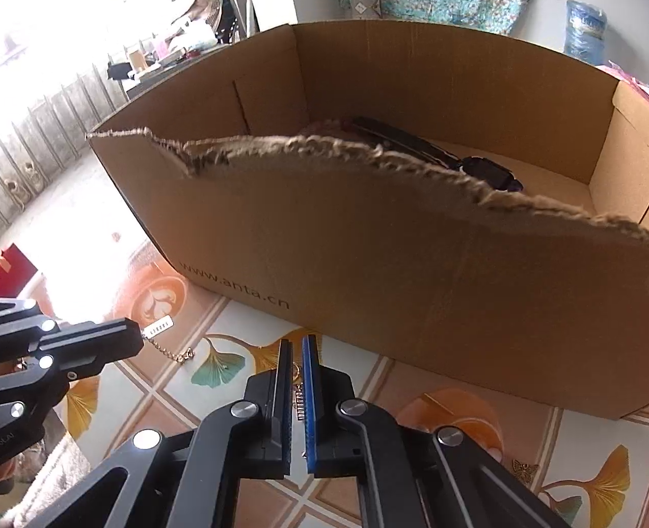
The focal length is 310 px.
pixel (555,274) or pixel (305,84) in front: pixel (555,274)
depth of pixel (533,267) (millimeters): 67
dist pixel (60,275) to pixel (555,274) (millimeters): 328
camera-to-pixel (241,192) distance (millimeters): 94
